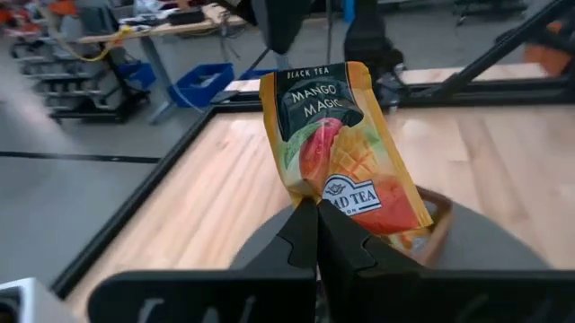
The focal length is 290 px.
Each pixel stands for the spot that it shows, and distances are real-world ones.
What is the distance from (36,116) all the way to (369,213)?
446.7cm

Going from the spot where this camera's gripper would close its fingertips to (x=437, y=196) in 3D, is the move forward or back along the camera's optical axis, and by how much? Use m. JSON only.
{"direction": "forward", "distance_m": 0.218}

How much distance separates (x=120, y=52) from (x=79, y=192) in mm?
1581

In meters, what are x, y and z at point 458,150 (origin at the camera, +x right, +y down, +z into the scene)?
(0.279, -0.023, 0.478)

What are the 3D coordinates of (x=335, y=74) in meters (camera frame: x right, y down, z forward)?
(0.020, -0.040, 0.128)

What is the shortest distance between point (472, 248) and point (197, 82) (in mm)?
3130

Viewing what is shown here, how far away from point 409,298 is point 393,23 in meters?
4.490

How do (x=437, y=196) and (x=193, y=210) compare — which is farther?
(x=193, y=210)

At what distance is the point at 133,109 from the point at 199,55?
116.0cm

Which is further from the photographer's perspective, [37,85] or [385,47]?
[37,85]

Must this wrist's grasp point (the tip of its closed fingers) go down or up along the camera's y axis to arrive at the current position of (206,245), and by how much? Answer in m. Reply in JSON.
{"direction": "down", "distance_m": 0.097}

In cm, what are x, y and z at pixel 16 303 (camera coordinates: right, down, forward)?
(-21.9, 11.2, 23.2)

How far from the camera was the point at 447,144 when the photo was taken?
1.621ft

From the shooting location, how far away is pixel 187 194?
0.510m

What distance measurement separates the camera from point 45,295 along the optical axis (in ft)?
0.788

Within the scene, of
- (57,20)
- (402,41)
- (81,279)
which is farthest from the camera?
(402,41)

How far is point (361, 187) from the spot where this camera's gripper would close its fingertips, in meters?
0.020

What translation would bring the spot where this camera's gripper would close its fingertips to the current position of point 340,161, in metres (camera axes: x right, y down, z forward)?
(0.009, -0.020, 0.002)

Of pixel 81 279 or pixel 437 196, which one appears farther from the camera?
pixel 81 279

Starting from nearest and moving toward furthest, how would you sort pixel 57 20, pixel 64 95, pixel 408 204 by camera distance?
pixel 408 204 → pixel 57 20 → pixel 64 95

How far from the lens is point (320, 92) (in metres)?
0.124

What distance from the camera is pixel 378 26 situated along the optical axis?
50.6cm

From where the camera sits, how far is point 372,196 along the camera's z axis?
111mm

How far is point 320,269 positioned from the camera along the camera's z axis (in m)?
0.089

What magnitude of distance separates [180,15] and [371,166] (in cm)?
237.6

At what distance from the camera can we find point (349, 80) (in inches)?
4.99

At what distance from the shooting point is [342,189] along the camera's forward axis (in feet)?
0.359
